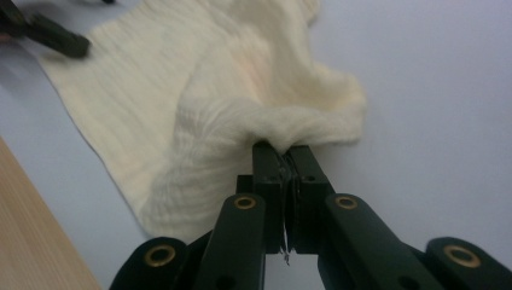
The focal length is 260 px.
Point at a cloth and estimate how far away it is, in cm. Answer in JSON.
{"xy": [182, 102], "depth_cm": 20.1}
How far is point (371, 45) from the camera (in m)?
0.227
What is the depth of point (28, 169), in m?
0.187
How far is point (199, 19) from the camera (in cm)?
25.9
